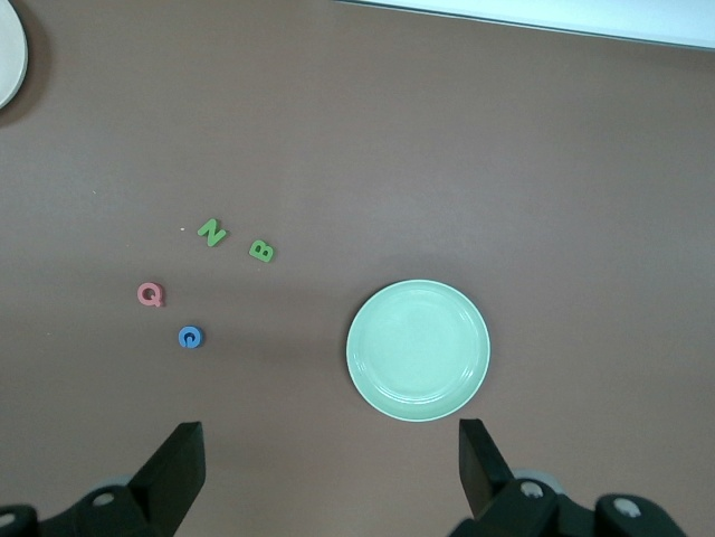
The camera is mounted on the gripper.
**Question:** What's the depth to the surface at (597,358)?
a. 18 centimetres
b. 62 centimetres
c. 34 centimetres
**Answer:** b.

**Question:** Give an estimate of the distance between the surface at (646,311) and the surface at (431,288).
a. 31 centimetres
b. 50 centimetres
**Answer:** a.

**Question:** How far apart are the surface at (487,327) and the surface at (196,420) in real space, point to point?
a. 44 centimetres
b. 94 centimetres
c. 30 centimetres
d. 64 centimetres
**Answer:** a.

